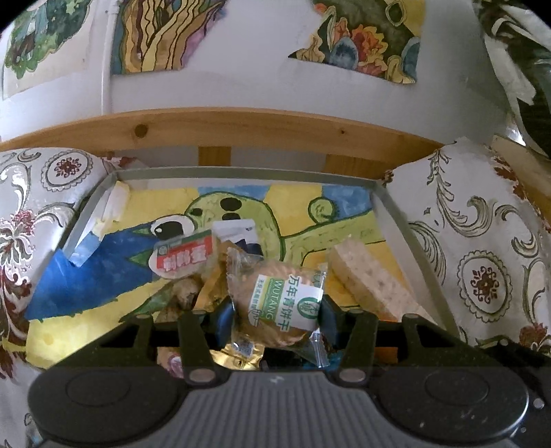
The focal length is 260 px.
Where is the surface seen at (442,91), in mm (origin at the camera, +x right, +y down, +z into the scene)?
(331, -296, 368)

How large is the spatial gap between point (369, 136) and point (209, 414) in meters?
0.39

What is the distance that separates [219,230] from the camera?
25.3cm

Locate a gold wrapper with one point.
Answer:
(240, 354)

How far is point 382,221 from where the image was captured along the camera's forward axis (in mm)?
296

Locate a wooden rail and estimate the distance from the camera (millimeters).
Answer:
(275,127), 325 millimeters

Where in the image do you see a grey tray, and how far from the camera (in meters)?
(240, 170), 0.301 meters

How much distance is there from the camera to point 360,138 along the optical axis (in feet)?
1.13

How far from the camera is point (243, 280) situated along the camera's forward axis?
144 mm

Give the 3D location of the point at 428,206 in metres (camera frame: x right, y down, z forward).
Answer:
(0.182, -0.040, 0.269)

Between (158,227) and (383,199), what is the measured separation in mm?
272

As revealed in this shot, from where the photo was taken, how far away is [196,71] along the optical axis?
319 millimetres

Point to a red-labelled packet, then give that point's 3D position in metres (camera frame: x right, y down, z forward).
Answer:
[184,256], at (-0.083, 0.016, 0.217)

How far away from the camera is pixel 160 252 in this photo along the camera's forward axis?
229 mm

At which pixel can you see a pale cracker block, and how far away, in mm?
(365, 276), 209 mm

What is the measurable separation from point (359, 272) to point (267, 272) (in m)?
0.10

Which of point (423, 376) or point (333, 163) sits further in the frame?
point (333, 163)

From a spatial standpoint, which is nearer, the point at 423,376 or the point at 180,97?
the point at 423,376

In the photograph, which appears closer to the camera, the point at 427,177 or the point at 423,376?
the point at 423,376

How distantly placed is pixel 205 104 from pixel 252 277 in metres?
0.33

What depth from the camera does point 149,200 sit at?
281 mm

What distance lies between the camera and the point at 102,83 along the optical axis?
28.7cm

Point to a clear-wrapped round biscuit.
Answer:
[279, 299]
